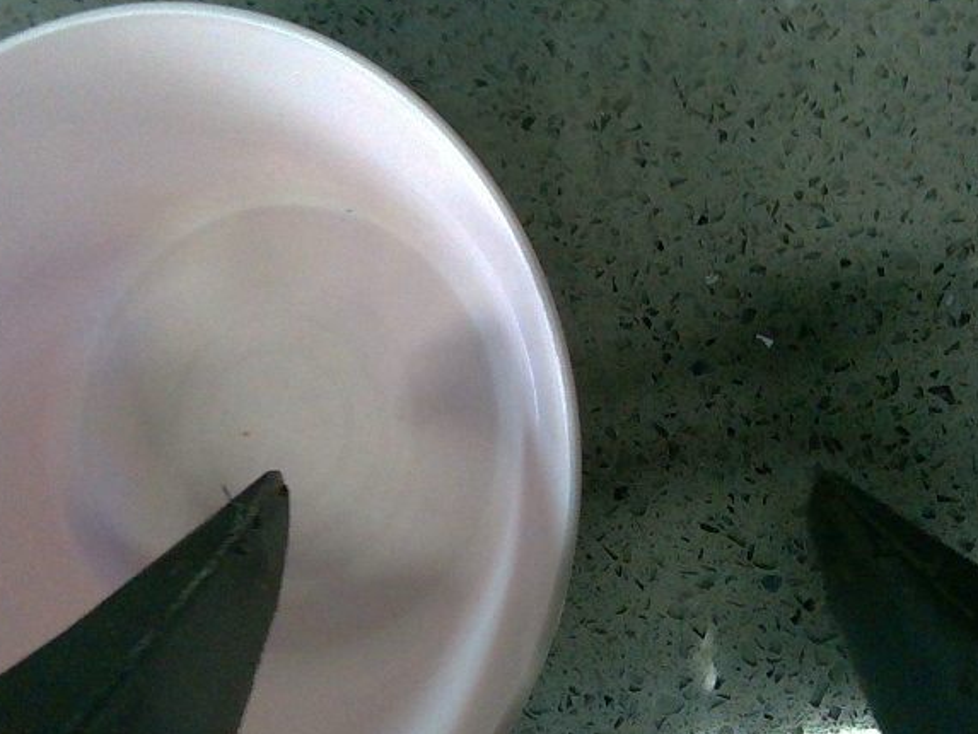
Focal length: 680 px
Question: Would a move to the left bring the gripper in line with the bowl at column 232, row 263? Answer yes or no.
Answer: yes

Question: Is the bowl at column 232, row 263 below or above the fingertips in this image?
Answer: Above.

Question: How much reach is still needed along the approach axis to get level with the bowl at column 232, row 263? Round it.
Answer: About 0.05 metres.

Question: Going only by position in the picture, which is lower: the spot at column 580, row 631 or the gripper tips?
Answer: The spot at column 580, row 631.

